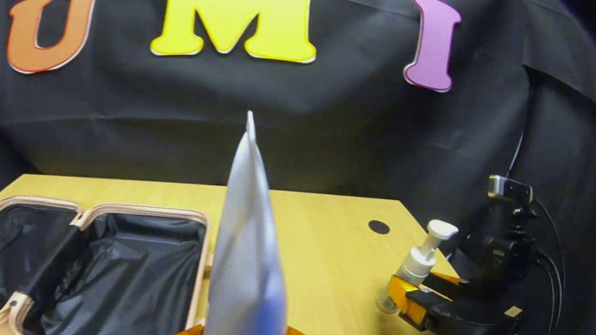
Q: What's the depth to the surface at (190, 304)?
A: approximately 287 mm
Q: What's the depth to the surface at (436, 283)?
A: approximately 342 mm
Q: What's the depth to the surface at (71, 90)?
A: approximately 478 mm
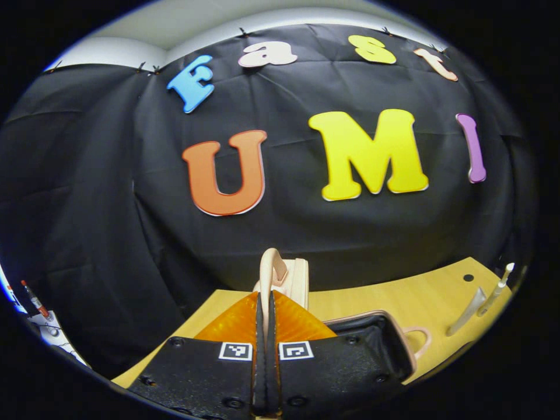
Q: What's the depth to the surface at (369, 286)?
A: approximately 546 mm
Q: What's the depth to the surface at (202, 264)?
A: approximately 642 mm
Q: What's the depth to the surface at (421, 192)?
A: approximately 463 mm
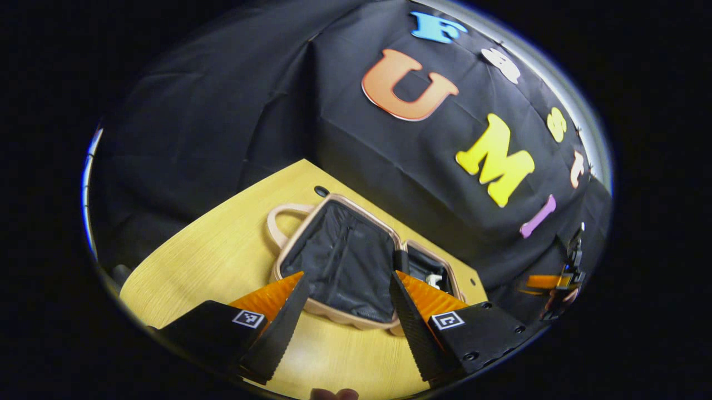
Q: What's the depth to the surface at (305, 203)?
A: approximately 432 mm
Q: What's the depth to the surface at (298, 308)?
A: approximately 106 mm
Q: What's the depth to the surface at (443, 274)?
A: approximately 469 mm
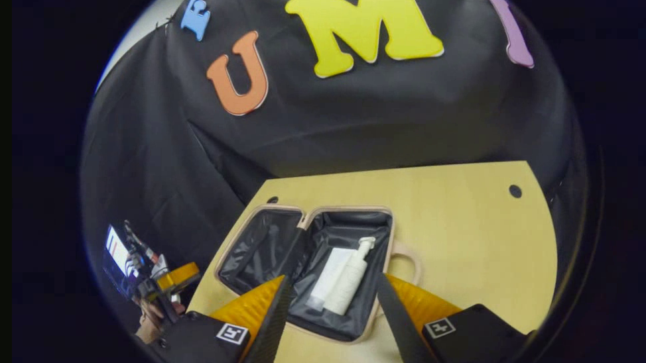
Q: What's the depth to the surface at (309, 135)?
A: approximately 687 mm
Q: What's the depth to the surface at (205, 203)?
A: approximately 787 mm
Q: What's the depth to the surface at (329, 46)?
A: approximately 449 mm
